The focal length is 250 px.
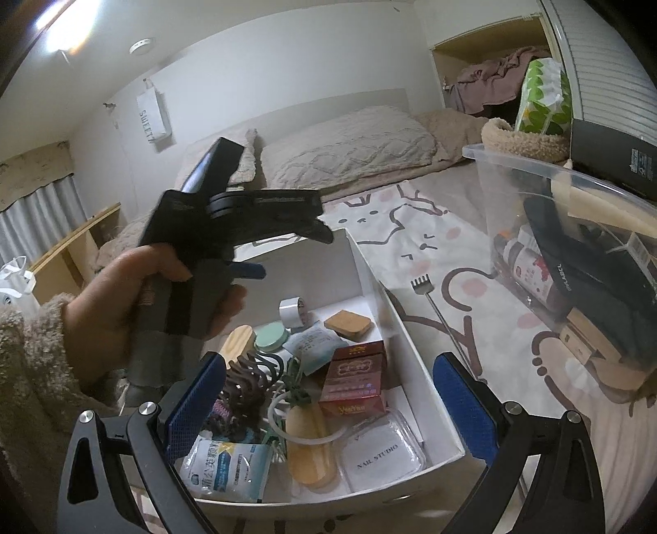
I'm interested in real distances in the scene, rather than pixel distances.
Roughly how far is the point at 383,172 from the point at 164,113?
3.657 feet

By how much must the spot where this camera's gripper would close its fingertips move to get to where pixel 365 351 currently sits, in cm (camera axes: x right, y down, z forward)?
(3.4, 3.3, 12.1)

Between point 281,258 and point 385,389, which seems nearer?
point 385,389

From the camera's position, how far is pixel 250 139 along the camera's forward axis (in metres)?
0.958

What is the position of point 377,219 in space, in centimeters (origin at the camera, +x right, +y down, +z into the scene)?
(11.3, -15.4, 59.8)

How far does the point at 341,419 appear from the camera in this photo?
210 millimetres

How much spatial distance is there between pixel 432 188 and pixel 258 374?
0.645 metres

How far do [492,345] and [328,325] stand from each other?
212 millimetres

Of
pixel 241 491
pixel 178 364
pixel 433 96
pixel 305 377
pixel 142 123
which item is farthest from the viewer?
pixel 433 96

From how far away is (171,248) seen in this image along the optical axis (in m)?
0.129

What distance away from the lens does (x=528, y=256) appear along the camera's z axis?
0.250 metres

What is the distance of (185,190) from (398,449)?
25.5 cm

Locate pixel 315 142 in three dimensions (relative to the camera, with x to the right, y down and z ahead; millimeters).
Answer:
(-61, -531, 855)

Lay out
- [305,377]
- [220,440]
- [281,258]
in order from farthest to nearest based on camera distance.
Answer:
[281,258] → [305,377] → [220,440]

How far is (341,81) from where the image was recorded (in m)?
0.952

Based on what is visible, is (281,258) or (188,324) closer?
(188,324)

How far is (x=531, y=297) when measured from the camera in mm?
260

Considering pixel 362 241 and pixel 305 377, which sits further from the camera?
pixel 362 241

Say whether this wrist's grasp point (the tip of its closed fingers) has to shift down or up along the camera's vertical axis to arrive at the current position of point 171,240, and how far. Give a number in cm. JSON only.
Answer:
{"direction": "up", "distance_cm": 6.1}

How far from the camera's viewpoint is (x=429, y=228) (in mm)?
494

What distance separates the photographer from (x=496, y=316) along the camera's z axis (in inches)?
10.83

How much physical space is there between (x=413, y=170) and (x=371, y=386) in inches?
31.53

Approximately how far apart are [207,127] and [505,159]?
1.274 metres

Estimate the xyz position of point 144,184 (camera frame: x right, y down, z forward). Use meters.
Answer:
(-1.032, -0.541, 1.041)

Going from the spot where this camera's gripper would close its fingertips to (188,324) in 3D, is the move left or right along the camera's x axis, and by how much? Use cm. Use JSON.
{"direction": "left", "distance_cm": 9.1}

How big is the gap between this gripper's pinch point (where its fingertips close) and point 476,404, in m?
0.077

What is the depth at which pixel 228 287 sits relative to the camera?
172mm
